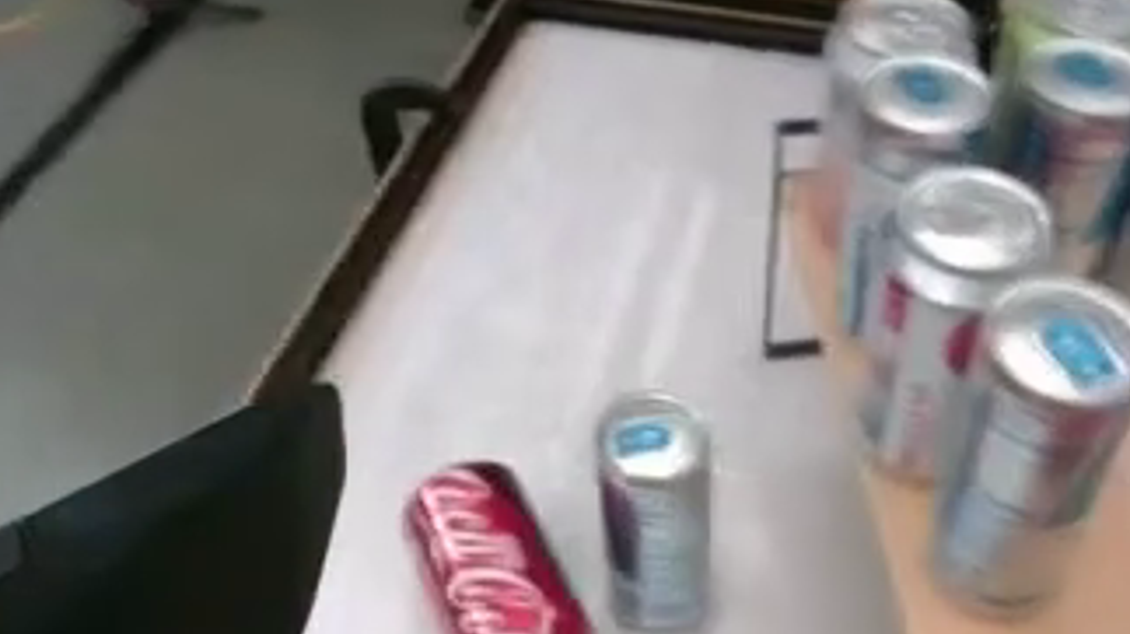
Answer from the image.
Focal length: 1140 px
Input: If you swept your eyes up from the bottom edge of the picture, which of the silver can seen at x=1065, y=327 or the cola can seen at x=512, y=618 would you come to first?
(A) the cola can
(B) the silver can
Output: (A) the cola can
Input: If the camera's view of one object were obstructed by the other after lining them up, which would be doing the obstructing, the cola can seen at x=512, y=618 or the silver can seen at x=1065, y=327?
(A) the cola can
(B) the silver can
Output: (B) the silver can
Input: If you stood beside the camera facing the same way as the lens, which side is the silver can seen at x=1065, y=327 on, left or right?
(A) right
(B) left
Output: (A) right
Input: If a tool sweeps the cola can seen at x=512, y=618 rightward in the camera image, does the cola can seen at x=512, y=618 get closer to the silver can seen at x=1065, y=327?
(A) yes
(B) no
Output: (A) yes
